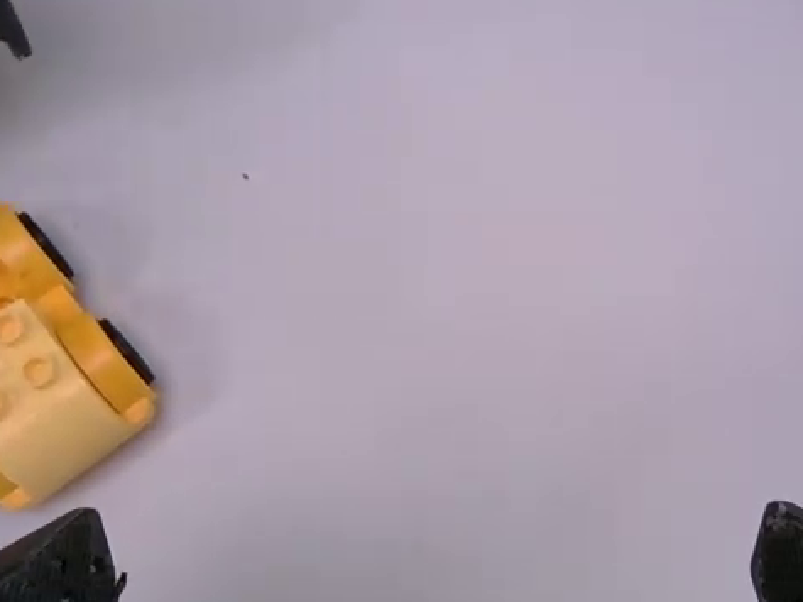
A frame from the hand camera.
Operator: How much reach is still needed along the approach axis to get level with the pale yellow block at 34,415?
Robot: The pale yellow block at 34,415: 8.3 centimetres.
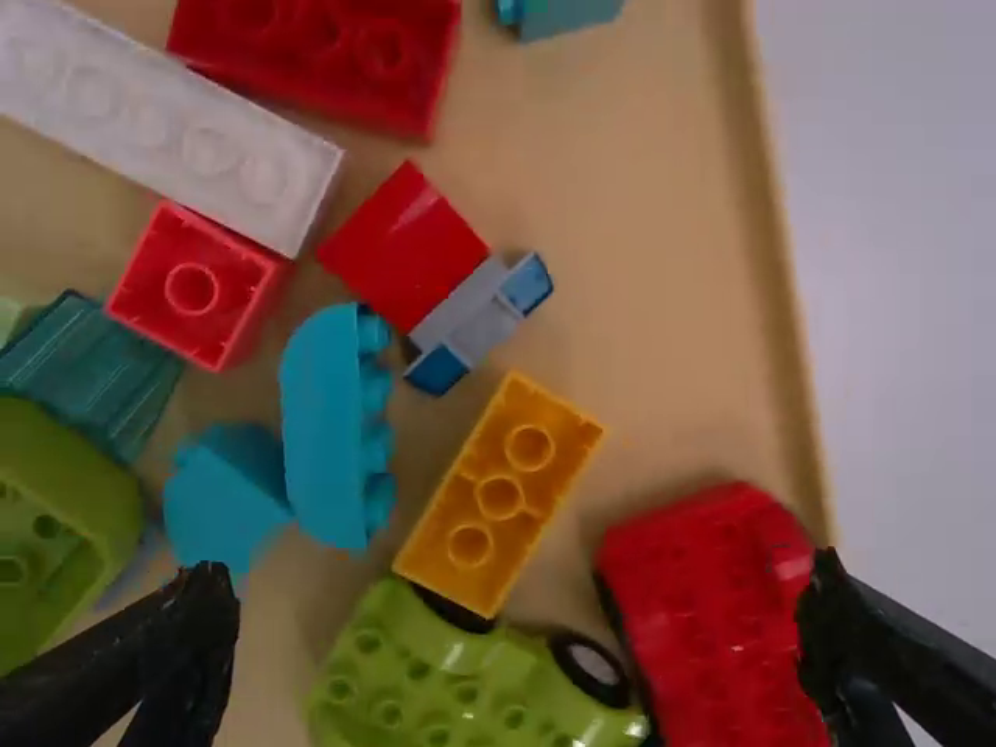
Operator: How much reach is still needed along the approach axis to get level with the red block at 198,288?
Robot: The red block at 198,288: 7.7 centimetres.
